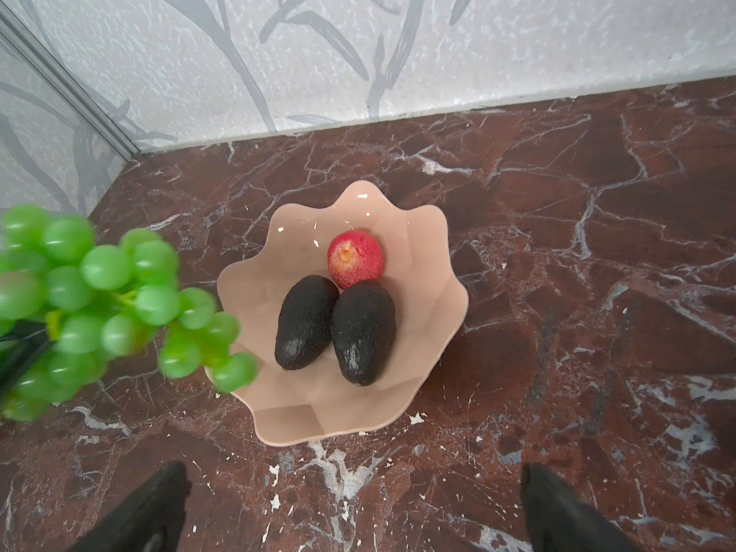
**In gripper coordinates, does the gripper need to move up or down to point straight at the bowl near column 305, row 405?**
down

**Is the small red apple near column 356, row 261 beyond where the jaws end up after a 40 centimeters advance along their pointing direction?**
no

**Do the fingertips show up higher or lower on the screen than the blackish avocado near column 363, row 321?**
lower

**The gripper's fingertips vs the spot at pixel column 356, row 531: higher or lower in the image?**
higher

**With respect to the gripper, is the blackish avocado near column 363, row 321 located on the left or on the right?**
right

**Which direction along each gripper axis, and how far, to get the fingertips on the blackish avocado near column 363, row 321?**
right: 1.6 centimeters, then down: 7.7 centimeters, then forward: 18.9 centimeters

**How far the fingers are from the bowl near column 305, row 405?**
22.9 centimeters

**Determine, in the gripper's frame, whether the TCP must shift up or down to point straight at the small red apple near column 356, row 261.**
down

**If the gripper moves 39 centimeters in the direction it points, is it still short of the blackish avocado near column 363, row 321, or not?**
no

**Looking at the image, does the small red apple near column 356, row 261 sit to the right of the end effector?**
yes

